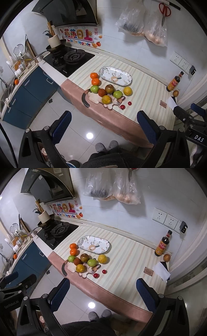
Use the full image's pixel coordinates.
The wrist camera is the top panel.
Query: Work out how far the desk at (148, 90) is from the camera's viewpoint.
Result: 586 mm from the camera.
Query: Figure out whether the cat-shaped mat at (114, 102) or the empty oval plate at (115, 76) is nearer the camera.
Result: The cat-shaped mat is closest.
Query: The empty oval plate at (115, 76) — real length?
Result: Looks like 286 mm.
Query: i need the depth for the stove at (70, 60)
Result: About 713 mm from the camera.
